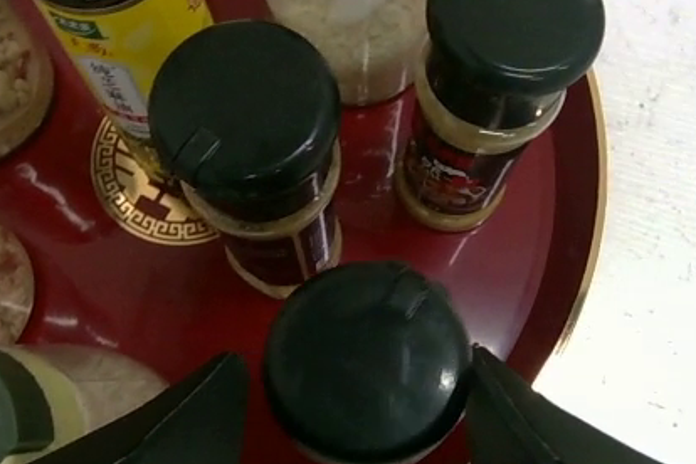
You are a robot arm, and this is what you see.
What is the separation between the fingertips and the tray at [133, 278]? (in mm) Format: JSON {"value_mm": 120}
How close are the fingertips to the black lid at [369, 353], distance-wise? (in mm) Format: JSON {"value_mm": 20}
